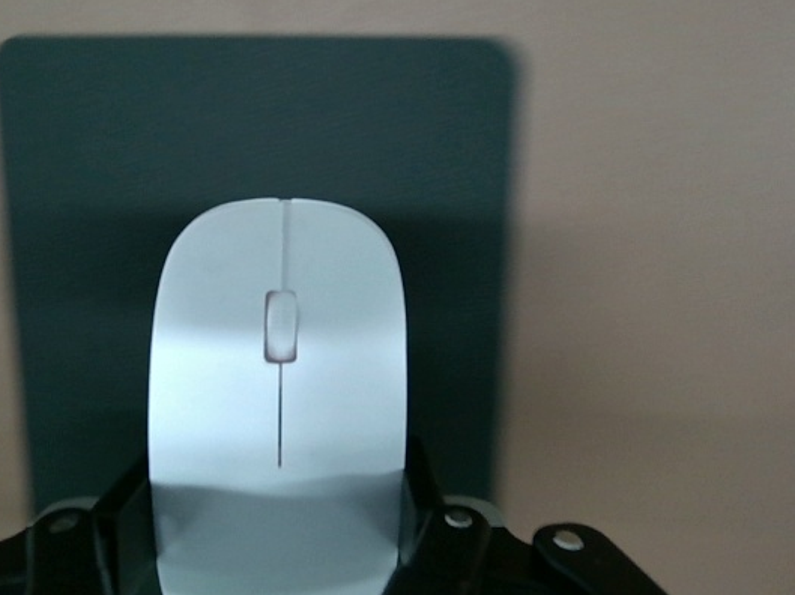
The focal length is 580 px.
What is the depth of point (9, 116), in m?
0.176
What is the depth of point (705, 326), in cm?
19.2
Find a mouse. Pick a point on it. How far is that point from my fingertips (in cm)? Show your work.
Where the fingertips would meet: at (283, 464), depth ≈ 16.4 cm
Mouse: at (277, 361), depth ≈ 12.5 cm
Forward = object depth − fingertip depth = 12.5 − 16.4 = -3.9 cm
Right of the fingertips ≈ 0.1 cm
Down from the fingertips ≈ -3.7 cm
Total distance = √(forward² + right² + down²) = √((-3.9)² + 0.1² + (-3.7)²) = 5.4 cm
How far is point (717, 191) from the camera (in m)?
0.184
